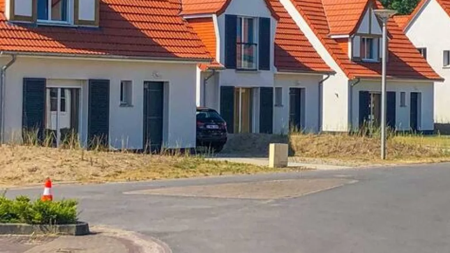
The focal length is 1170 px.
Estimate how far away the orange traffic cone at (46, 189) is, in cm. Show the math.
Endpoints: (48, 177), (48, 201)
Real size: about 36.6 cm
Apparent size = 201 - 177 = 24 px
Depth = focal length * real size / apparent size = 1170 * 36.6 / 24 = 1784.2 cm
